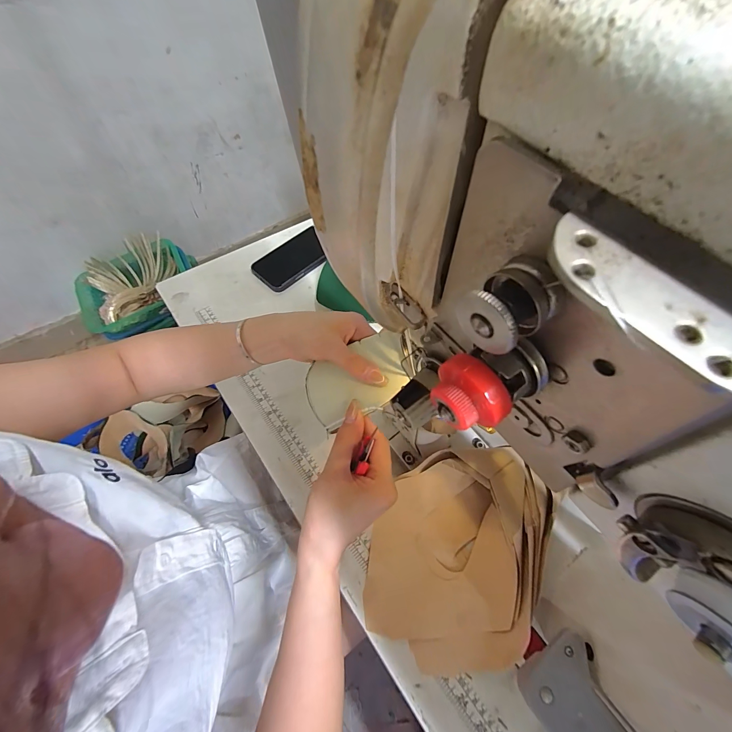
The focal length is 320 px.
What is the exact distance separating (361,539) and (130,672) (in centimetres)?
25.9

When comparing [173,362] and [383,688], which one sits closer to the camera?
[173,362]

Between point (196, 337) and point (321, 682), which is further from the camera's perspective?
point (196, 337)

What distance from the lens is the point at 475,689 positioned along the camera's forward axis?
33.2cm

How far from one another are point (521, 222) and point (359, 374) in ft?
0.769

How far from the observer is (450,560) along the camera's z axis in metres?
0.380

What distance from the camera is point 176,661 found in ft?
0.715

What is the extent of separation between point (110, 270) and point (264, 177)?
709 millimetres

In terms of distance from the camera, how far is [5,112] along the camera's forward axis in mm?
869

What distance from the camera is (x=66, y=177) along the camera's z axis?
1031mm

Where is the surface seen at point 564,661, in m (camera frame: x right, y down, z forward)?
(0.166, 0.248, 0.272)

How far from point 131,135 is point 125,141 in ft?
0.085

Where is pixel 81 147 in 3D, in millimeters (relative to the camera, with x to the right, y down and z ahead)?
(-873, -672, 998)

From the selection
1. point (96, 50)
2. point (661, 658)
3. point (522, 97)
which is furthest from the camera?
point (96, 50)

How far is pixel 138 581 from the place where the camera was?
0.767 ft

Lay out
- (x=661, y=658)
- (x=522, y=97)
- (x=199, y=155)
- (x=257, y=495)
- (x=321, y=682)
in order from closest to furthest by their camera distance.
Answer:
(x=522, y=97), (x=661, y=658), (x=321, y=682), (x=257, y=495), (x=199, y=155)

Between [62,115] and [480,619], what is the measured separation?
1.511 meters

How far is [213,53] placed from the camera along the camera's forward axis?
3.310ft

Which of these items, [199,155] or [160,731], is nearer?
[160,731]

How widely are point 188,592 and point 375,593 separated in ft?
0.662

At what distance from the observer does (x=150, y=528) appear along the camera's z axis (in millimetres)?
271

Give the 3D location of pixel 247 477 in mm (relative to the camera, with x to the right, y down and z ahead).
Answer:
(-213, 201, 584)

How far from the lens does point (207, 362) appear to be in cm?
37.1
